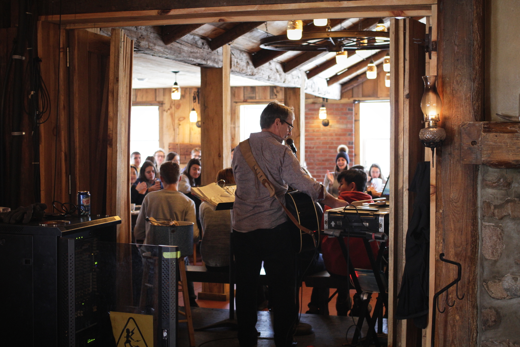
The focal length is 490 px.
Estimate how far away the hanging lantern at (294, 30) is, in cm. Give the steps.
Edges: (294, 20), (294, 40)
True span across the view ≈ 17.4 cm
Apparent span = 40 - 20 = 20 px
Depth = focal length × true span / apparent span = 490 × 17.4 / 20 = 426.3 cm
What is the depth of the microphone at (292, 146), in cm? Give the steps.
Edges: (285, 139), (296, 154)
True span across the view ≈ 12.1 cm
Apparent span = √((296 - 285)² + (154 - 139)²) = 19 px
Depth = focal length × true span / apparent span = 490 × 12.1 / 19 = 312.1 cm
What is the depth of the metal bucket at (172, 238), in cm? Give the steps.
Edges: (150, 238), (193, 238)
True span across the view ≈ 26.1 cm
Apparent span = 193 - 150 = 43 px
Depth = focal length × true span / apparent span = 490 × 26.1 / 43 = 297.4 cm
